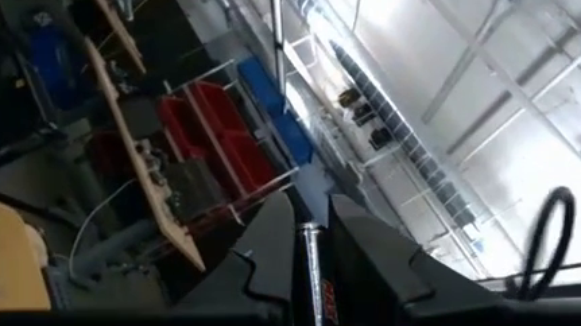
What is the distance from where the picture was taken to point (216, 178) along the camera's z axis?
351.0 cm

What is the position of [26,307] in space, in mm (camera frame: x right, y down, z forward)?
(-327, 179, 531)

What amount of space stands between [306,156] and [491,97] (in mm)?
1481

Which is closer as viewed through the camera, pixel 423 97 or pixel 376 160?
pixel 423 97

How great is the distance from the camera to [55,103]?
9.625 ft

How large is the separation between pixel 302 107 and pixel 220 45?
112.8cm

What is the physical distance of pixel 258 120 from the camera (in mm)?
3801

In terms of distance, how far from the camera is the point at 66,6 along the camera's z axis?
321.4cm

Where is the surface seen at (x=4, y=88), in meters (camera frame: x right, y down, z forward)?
(-1.441, -0.376, 2.103)

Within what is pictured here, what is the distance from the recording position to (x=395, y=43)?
3.70 m

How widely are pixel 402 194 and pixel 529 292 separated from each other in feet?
6.59

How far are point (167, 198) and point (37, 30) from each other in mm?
1620

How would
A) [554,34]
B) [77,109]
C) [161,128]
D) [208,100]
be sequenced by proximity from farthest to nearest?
[208,100]
[77,109]
[161,128]
[554,34]

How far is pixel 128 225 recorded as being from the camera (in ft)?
9.23

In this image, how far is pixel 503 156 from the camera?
3.20m

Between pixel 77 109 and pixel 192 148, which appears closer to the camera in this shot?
pixel 77 109

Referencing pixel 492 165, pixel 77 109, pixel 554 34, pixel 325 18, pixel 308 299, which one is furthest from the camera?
pixel 325 18

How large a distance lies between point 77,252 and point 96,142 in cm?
89.2

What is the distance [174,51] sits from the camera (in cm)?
416.3

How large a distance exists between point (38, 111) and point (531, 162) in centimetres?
302.0

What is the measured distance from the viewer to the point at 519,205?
129.47 inches

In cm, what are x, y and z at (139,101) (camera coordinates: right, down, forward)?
(-102.7, -41.8, 290.0)

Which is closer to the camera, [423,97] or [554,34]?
[554,34]
